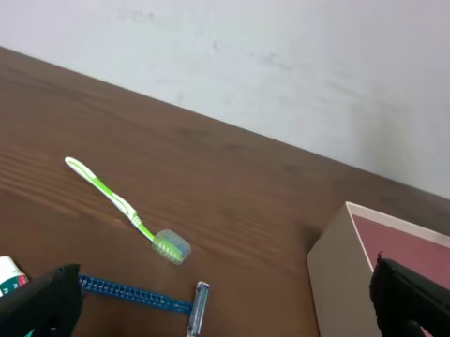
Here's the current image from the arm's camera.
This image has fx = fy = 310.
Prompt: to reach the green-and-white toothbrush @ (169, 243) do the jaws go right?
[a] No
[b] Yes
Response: [a] No

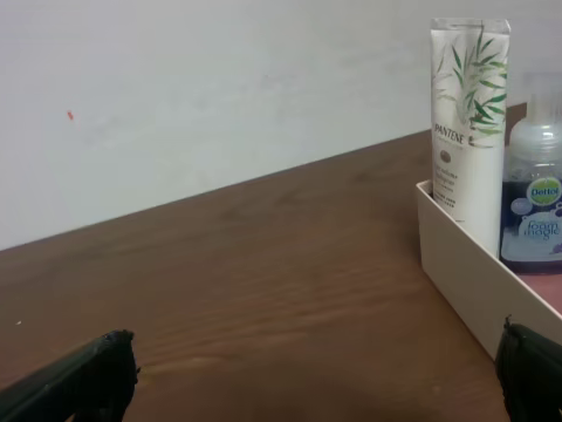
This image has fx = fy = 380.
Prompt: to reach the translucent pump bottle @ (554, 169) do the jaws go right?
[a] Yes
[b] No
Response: [a] Yes

